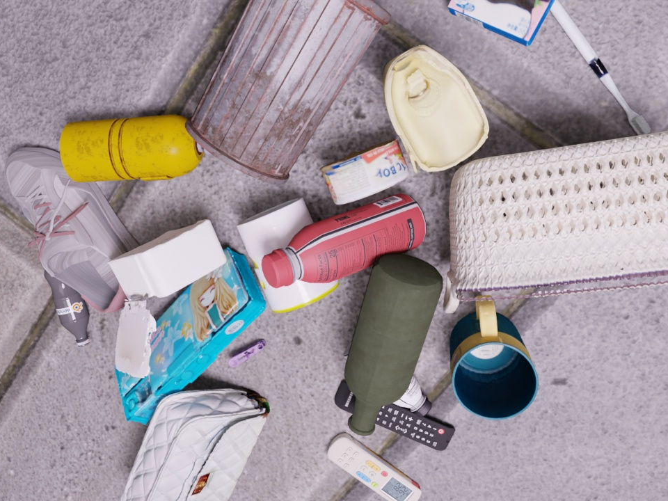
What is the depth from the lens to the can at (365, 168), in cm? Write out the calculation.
Opposite edges: (328, 188), (406, 158)
Real size parallel to the image plane: about 8.7 cm
Apparent size = sqrt((406 - 328)^2 + (188 - 158)^2) = 84 px
Focal length: about 640 px
Distance from the camera = focal length * real size / apparent size = 640 * 8.7 / 84 = 66.3 cm
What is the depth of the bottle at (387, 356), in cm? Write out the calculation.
Opposite edges: (413, 256), (358, 435)
Real size parallel to the image plane: about 19.6 cm
Apparent size = sqrt((413 - 358)^2 + (435 - 256)^2) = 187 px
Distance from the camera = focal length * real size / apparent size = 640 * 19.6 / 187 = 67.1 cm
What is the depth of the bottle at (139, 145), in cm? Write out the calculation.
Opposite edges: (59, 154), (197, 145)
Real size parallel to the image plane: about 15.5 cm
Apparent size = sqrt((197 - 59)^2 + (154 - 145)^2) = 138 px
Distance from the camera = focal length * real size / apparent size = 640 * 15.5 / 138 = 71.9 cm
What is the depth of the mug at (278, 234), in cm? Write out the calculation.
Opposite edges: (267, 209), (308, 305)
Real size parallel to the image plane: about 11.5 cm
Apparent size = sqrt((308 - 267)^2 + (305 - 209)^2) = 104 px
Distance from the camera = focal length * real size / apparent size = 640 * 11.5 / 104 = 70.8 cm
